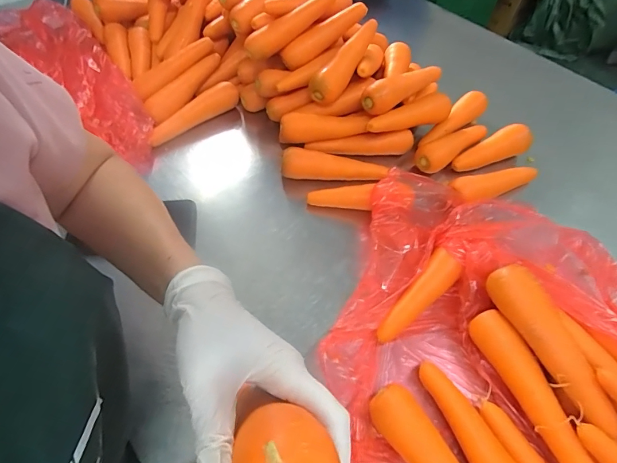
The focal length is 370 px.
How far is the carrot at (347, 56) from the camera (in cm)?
62.1
